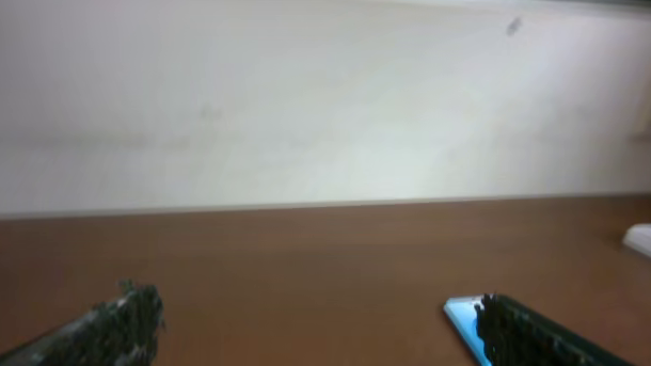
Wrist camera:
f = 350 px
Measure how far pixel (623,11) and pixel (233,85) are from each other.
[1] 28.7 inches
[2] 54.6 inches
[1]

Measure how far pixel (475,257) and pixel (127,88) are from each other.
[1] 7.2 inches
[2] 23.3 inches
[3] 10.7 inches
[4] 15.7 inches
[2]

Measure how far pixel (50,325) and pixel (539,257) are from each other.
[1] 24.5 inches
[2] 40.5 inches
[1]

